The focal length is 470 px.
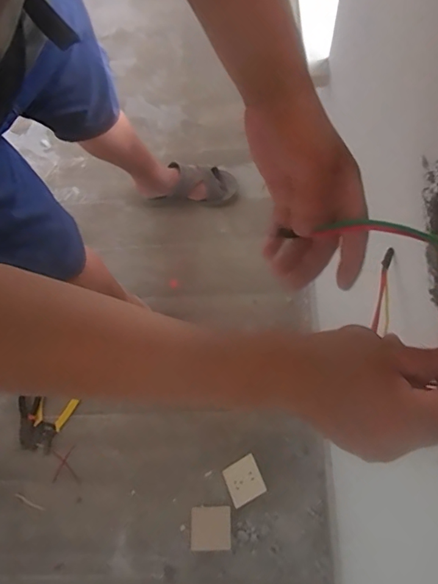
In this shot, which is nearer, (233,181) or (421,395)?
(421,395)

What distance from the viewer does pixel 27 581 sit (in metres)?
0.989

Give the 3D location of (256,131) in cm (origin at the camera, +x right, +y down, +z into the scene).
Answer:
(2.9, -12.5, 36.4)

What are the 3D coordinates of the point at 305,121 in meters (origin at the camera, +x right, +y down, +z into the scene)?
(0.061, -0.121, 0.331)

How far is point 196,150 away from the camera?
1329mm

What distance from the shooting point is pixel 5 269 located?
1.058 ft

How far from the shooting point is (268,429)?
3.521 ft

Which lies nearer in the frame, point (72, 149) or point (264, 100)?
point (264, 100)

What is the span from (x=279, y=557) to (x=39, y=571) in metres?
0.511

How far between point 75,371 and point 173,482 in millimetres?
850

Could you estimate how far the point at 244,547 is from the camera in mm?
1009

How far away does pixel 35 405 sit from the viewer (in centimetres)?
111.3

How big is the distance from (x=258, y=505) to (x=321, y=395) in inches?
33.43

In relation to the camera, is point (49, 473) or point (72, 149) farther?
point (72, 149)

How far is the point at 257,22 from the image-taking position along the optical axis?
34.8 centimetres

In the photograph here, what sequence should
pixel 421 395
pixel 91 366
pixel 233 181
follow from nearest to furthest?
pixel 421 395 → pixel 91 366 → pixel 233 181

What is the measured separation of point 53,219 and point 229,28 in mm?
426

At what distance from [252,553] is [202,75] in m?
1.287

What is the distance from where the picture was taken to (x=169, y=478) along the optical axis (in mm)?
1063

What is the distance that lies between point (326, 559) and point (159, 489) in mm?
381

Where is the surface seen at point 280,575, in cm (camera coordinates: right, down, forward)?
(12.7, 58.8, 97.0)

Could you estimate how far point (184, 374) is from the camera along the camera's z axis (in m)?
0.305

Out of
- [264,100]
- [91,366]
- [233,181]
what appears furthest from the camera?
[233,181]
